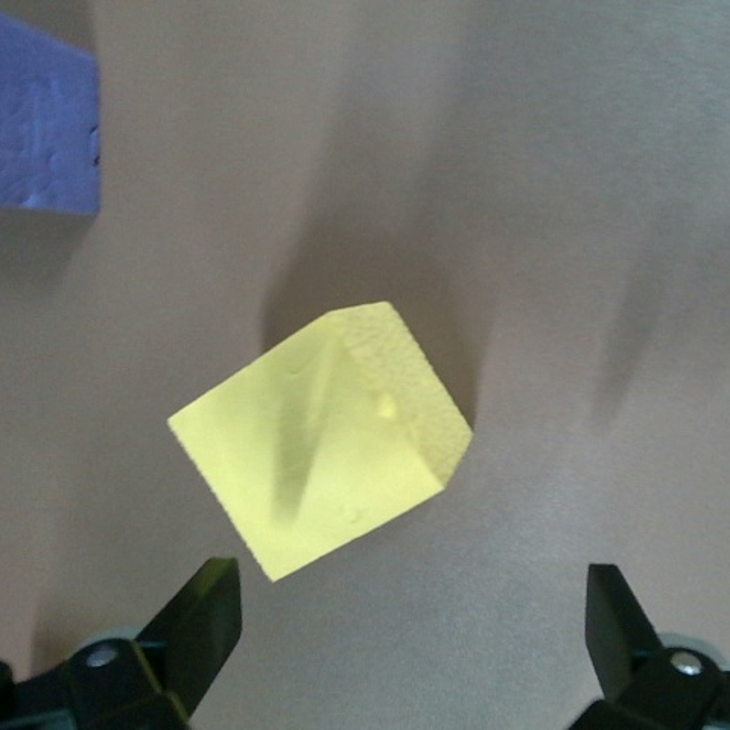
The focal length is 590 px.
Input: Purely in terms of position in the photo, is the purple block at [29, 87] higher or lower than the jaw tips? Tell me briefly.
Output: The purple block at [29, 87] is higher in the photo.
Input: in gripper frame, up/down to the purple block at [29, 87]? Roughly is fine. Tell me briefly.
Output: Roughly 0.15 metres up.
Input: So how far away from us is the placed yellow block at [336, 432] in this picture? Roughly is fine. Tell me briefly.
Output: I'd estimate 0.17 metres.
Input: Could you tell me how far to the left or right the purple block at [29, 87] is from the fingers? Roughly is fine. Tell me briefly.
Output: Looks like 0.13 metres left.
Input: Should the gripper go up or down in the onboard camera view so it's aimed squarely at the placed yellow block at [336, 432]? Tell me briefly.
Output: Head up to aim at the placed yellow block at [336, 432].
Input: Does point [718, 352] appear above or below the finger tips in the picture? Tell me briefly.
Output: In the picture, point [718, 352] is above the finger tips.
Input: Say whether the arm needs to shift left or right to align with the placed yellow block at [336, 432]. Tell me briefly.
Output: Looks like left.
